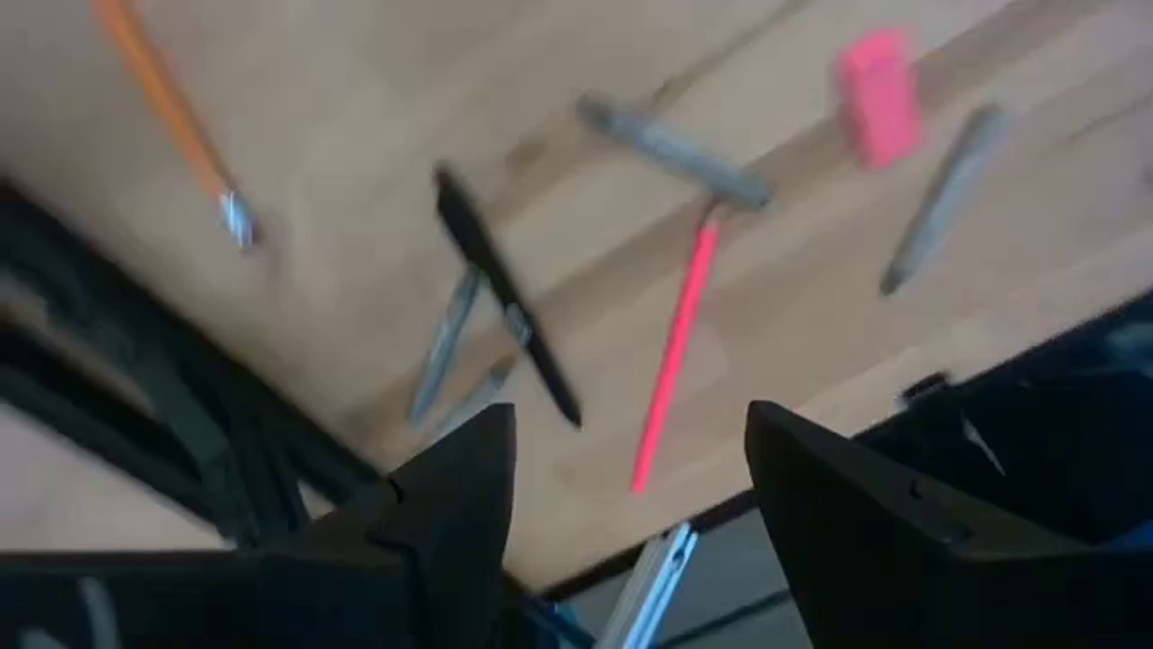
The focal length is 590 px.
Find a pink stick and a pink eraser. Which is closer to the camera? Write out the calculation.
Pink stick: pixel (676, 343), depth ≈ 27.9 cm
Pink eraser: pixel (878, 94), depth ≈ 22.4 cm
Compare the depths: 22.4 < 27.9
Answer: pink eraser
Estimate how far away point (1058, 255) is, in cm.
28.0
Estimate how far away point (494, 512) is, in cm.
8.9
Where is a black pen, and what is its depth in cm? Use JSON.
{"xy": [507, 310], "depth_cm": 25.7}
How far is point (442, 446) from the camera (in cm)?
8.5
